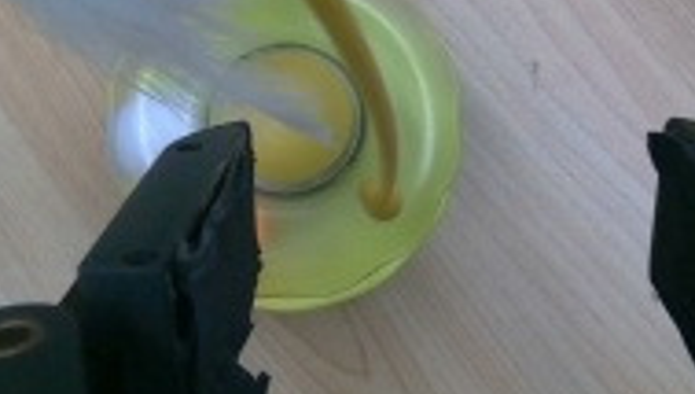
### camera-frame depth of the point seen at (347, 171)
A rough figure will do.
approximately 190 mm

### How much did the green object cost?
The photo doesn't show what the green object cost, so I can't tell.

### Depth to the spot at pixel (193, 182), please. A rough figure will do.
approximately 89 mm

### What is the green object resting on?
A light wood-grain surface

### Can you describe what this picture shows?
A round yellow-green object with a yellow circular middle and a curved yellow-brown strip sits on a light wood-grain surface between two black gripper jaws, with a blurry whitish shape over part of it.

